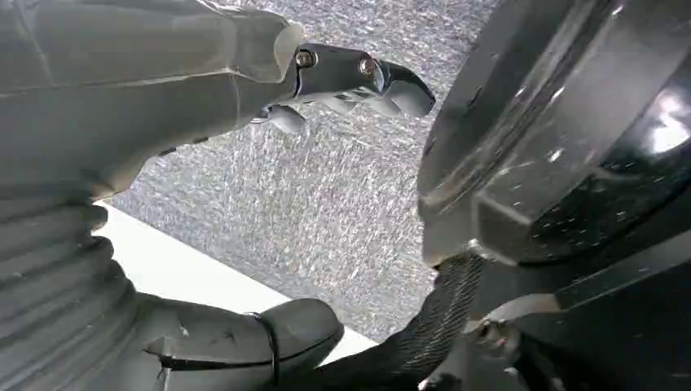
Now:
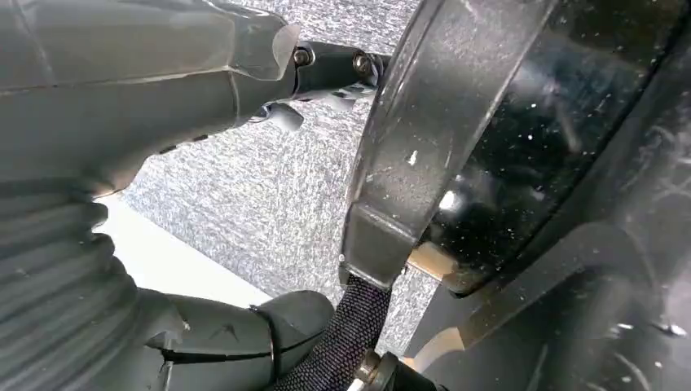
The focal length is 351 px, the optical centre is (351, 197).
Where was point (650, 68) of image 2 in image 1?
out of view
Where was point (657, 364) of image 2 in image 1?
out of view
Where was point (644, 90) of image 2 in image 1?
out of view
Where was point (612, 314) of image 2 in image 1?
out of view
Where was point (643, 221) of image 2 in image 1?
out of view
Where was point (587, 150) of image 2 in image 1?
out of view
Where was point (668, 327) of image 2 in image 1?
out of view
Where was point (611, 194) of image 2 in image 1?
out of view
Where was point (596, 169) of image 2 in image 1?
out of view
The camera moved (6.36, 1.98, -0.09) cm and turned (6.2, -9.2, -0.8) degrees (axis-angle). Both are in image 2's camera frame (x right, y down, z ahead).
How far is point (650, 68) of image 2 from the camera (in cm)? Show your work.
Match in image 1: out of view, so can't triangulate
Depth by eye ≈ 6.5 cm
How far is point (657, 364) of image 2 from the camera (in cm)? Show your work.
Match in image 1: out of view, so can't triangulate
Depth by eye ≈ 4.8 cm
